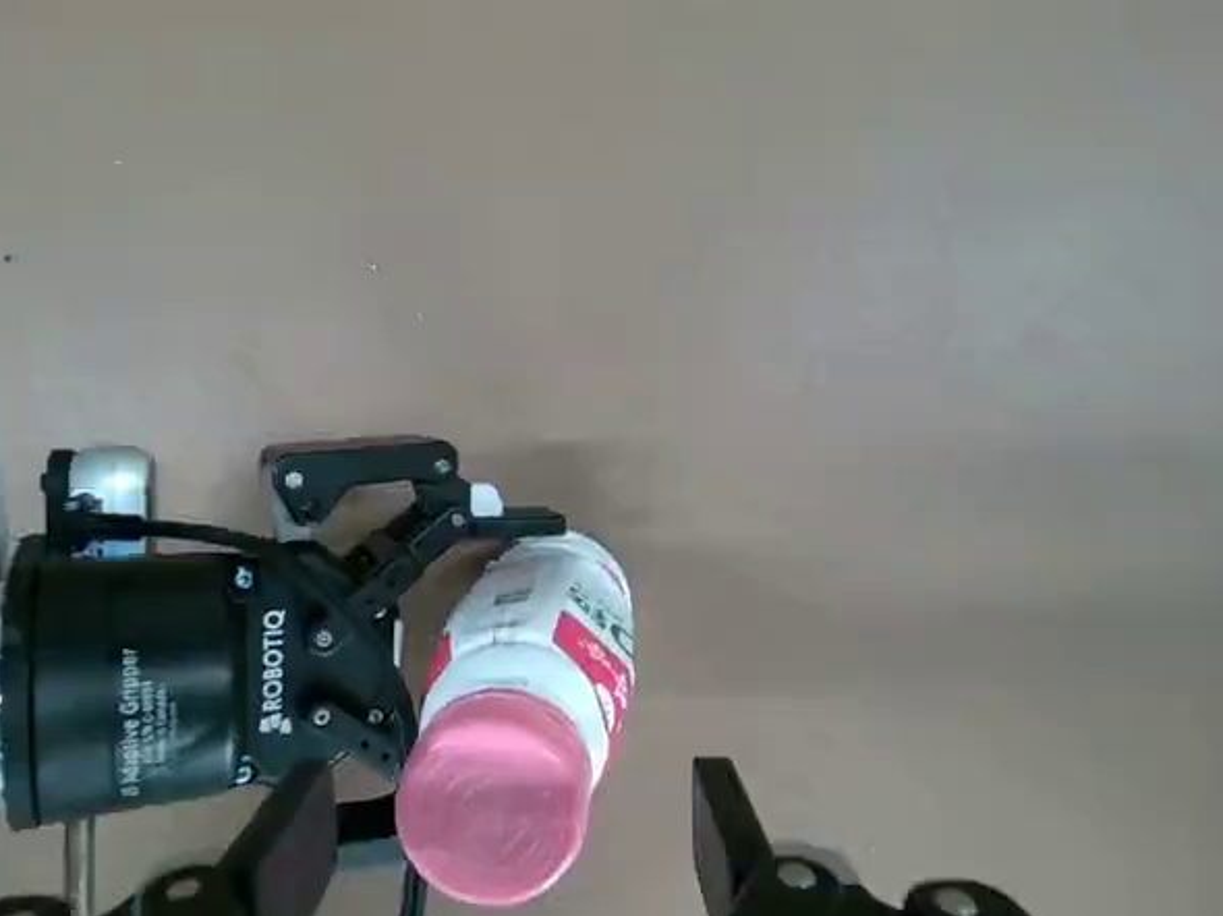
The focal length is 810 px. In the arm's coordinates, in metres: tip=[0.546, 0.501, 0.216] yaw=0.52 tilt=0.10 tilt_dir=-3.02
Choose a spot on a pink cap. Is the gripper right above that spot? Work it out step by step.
Pink cap: pixel (492, 805)
Spot straight below the gripper: (521, 774)
Gap right in the picture ≈ -0.006 m
Gap up in the picture ≈ -0.006 m
Picture right, in the arm's axes = (cos(yaw), sin(yaw)) = (cos(0.52), sin(0.52)) = (0.868, 0.497)
Picture up, in the arm's axes = (-sin(yaw), cos(yaw)) = (-0.497, 0.868)
Move = gap right · picture right + gap up · picture up = -0.006 · (0.868, 0.497) + (-0.006) · (-0.497, 0.868) = (-0.002, -0.008) m
Target = tip + move = (0.546, 0.501) + (-0.002, -0.008) = (0.544, 0.493) m
Length of the move = √((-0.002)² + (-0.008)²) = 0.008 m
Lined up (within 0.02 m)? 0.008 < 0.02, so yes
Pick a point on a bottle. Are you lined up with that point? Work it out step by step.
Bottle: pixel (529, 687)
Spot straight below the gripper: (521, 774)
Gap right in the picture ≈ -0.001 m
Gap up in the picture ≈ 0.010 m
Picture right, in the arm's axes = (cos(yaw), sin(yaw)) = (cos(0.52), sin(0.52)) = (0.868, 0.497)
Picture up, in the arm's axes = (-sin(yaw), cos(yaw)) = (-0.497, 0.868)
Move = gap right · picture right + gap up · picture up = -0.001 · (0.868, 0.497) + 0.010 · (-0.497, 0.868) = (-0.006, 0.008) m
Target = tip + move = (0.546, 0.501) + (-0.006, 0.008) = (0.540, 0.509) m
Length of the move = √((-0.006)² + 0.008²) = 0.010 m
Lined up (within 0.02 m)? 0.010 < 0.02, so yes
